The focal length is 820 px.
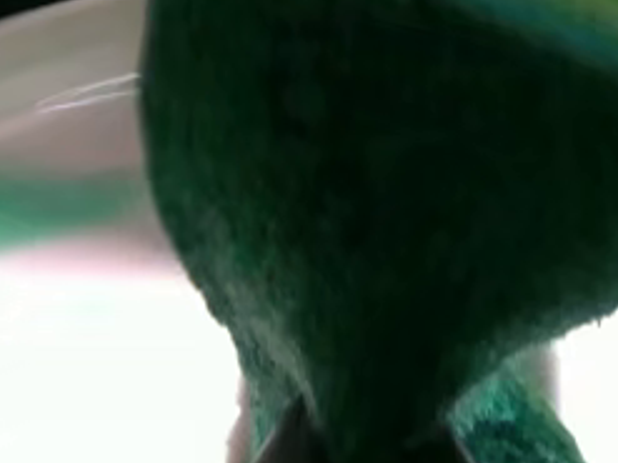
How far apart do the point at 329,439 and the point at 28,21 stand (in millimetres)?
60

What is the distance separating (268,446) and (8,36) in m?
0.057

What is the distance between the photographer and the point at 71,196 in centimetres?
11.0

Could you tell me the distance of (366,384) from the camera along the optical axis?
8.1 centimetres

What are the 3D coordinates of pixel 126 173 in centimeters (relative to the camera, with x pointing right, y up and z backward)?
(-2.4, 0.8, -10.8)

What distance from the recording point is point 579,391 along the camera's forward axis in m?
0.128

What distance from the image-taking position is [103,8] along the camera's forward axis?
0.322 feet

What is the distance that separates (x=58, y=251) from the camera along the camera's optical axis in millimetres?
114

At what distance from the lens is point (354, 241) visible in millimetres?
81

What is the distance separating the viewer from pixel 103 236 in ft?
0.371

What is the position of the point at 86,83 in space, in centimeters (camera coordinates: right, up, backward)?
(-2.8, 1.9, -10.2)

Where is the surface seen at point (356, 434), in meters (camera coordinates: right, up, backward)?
(0.005, -0.020, -0.083)

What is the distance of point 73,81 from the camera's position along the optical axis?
0.102 meters

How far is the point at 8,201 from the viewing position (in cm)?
11.1
